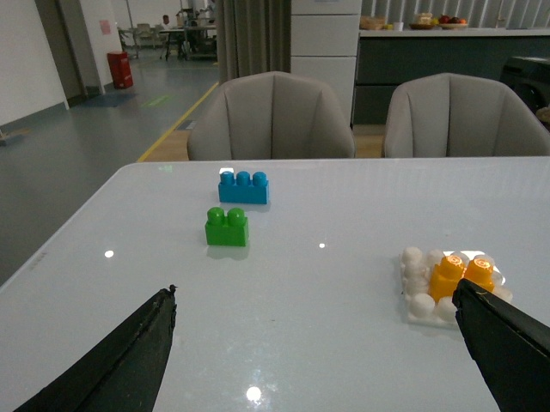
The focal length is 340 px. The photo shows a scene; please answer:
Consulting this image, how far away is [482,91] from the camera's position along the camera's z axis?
1.03m

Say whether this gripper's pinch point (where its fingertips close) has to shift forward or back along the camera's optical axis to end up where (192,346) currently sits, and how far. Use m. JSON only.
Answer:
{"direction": "forward", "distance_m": 0.291}

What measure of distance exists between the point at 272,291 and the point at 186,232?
8.42 inches

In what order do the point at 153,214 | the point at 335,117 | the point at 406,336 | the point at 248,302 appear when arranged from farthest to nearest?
the point at 335,117, the point at 153,214, the point at 248,302, the point at 406,336

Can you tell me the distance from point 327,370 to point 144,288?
27.2 centimetres

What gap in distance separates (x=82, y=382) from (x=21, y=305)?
1.658ft

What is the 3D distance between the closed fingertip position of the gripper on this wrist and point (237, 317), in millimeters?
352

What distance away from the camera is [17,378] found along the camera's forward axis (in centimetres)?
36.5

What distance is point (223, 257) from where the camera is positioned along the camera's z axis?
538 millimetres

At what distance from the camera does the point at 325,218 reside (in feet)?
2.08

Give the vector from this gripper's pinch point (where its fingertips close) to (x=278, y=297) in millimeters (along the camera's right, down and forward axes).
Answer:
(-5, 94, 359)

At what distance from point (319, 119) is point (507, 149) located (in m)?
0.56

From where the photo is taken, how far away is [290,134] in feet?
3.49

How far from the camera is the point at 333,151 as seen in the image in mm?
995

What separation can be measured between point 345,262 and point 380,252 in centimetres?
6.4

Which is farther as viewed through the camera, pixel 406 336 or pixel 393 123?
pixel 393 123

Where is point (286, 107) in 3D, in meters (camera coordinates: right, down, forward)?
(0.036, -0.317, 1.049)

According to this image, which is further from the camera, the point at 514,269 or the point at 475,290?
the point at 514,269

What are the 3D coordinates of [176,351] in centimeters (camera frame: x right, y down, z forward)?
(-11.1, 15.8, 38.6)

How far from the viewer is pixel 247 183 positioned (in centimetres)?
65.9

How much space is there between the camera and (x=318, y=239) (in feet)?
1.90

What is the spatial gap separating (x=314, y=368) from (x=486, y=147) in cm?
97.6

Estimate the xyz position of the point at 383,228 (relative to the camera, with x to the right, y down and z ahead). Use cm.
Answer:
(19.2, 3.1, 60.4)

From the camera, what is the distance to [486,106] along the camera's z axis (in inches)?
40.34

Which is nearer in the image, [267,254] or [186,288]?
[186,288]

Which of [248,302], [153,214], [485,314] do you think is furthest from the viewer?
[153,214]

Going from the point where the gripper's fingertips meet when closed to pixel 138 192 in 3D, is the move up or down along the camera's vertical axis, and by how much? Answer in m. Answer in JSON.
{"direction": "up", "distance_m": 0.062}
